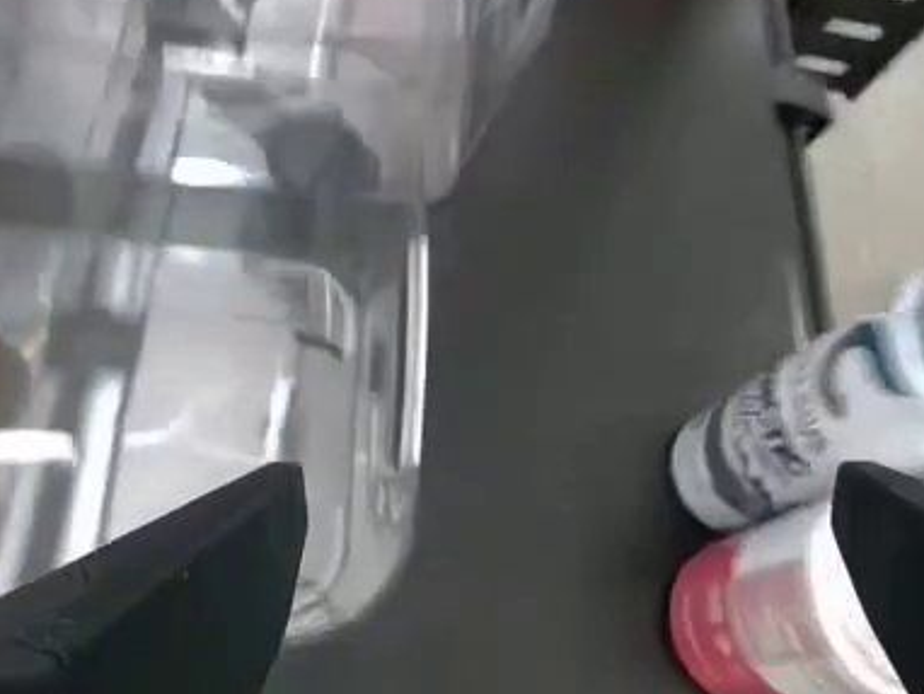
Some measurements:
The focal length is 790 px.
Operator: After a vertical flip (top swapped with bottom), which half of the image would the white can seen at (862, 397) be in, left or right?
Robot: right
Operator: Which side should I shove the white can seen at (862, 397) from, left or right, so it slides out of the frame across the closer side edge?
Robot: left
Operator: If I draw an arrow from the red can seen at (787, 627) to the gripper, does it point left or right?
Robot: left
